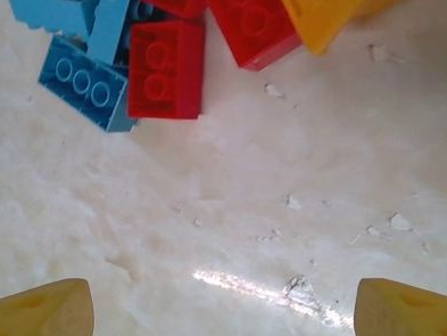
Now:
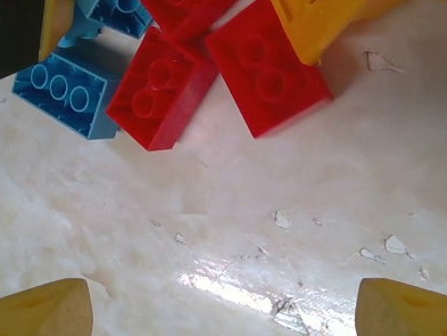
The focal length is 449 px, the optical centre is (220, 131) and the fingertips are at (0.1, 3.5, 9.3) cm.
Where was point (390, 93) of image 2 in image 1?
[393, 82]
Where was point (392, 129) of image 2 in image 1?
[395, 115]
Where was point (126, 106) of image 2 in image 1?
[139, 89]
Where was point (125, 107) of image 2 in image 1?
[138, 90]
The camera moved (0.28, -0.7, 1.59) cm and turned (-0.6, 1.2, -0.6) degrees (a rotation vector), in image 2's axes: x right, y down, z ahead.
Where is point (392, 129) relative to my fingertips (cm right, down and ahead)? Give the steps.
Match in image 1: (395, 115)
Lens distortion: small
Without the rotation = (395, 115) rotated by (0.6, -1.2, 0.6) degrees = (385, 112)
Parallax in y = 112 - 129 = -17 px
Pixels from centre = 112 - 131 = -19 px
Depth = (focal length · move down - pixels from centre · move ahead) / parallax = (449 · (-0.7) - (-19) · 1.59) / (-17) = (-314.3 - (-30.21)) / (-17) = -284.09 / (-17) = 16.7 cm
Right of the camera = (x - centre x) · depth / focal length = (392 - 220) · 16.7 / 449 = 6.4 cm
Down from the camera = (y - centre y) · depth / focal length = (129 - 131) · 16.7 / 449 = -0.1 cm
Offset = (right, down, depth) - fingertips = (6.4, -0.1, 16.7) - (0.1, 3.5, 9.3) = (6.3, -3.6, 7.4) cm
Between the fingers? no
